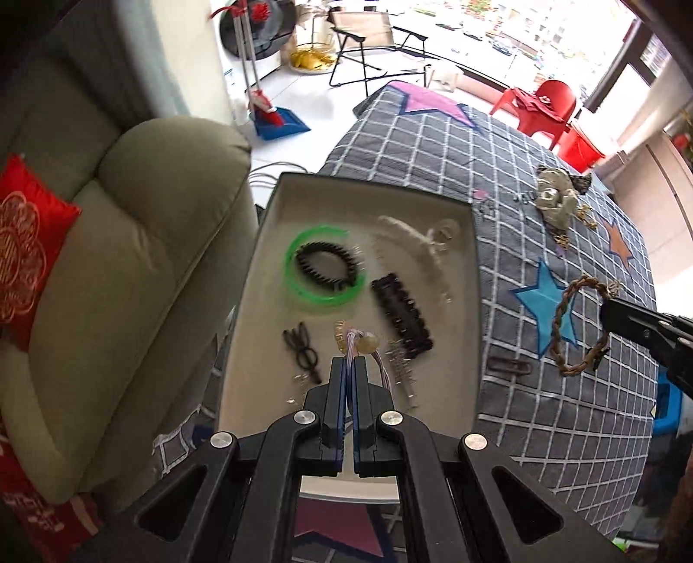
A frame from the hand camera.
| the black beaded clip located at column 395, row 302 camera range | 25 cm |
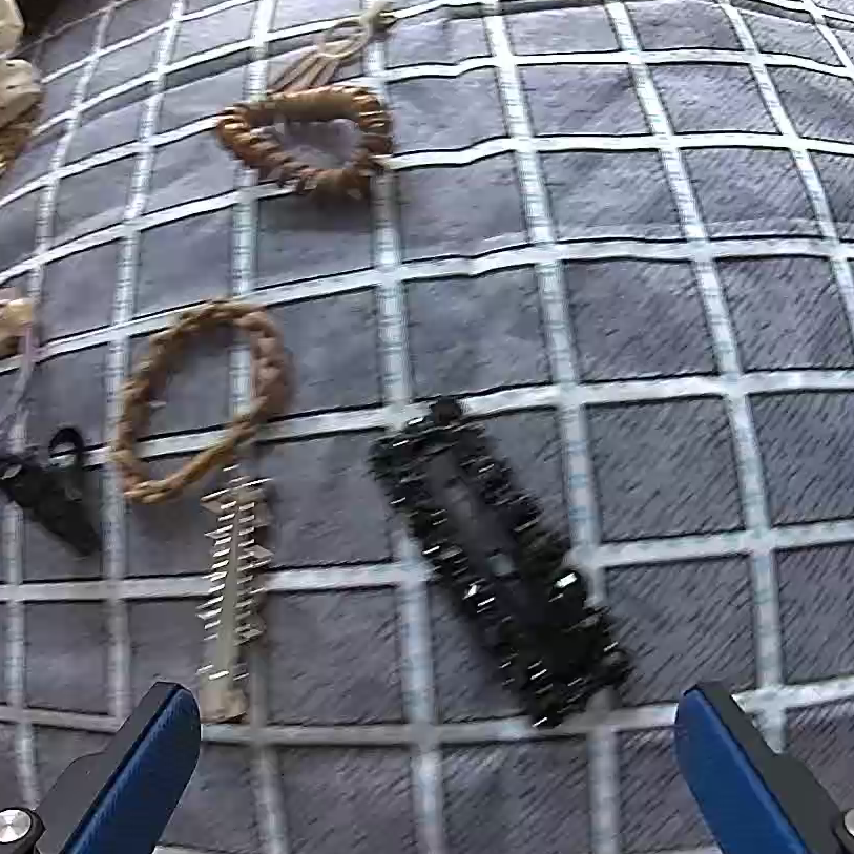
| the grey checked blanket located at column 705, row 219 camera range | 16 cm |
